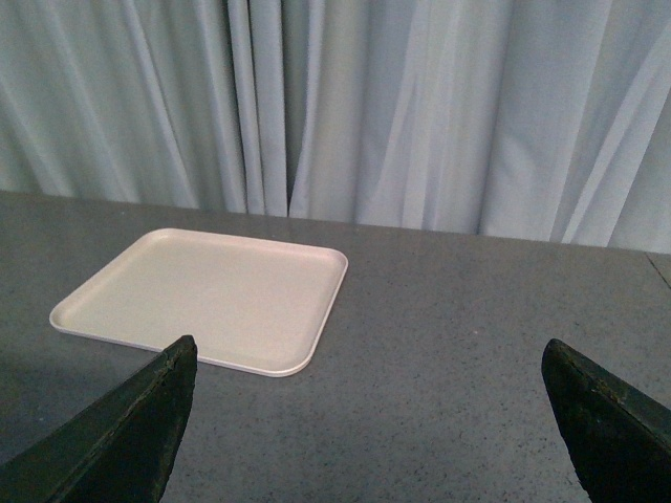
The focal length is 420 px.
How much further from the camera does the point at (138, 259) appear to be than the point at (532, 70)? No need to be exact. Tell me briefly. Answer: Around 0.10 meters deeper.
distance camera the point at (221, 162)
No need to be exact. Tell me briefly. Answer: Its depth is about 0.66 meters.
Say the depth of the point at (101, 34). No need to be exact. Tell me briefly. Answer: 0.61 meters, roughly.
In this photo, does the point at (363, 241) lie less than 0.3 meters from the point the shot was taken from? Answer: No.
Is the point at (235, 352) more distant from the camera than 0.3 meters? Answer: Yes.
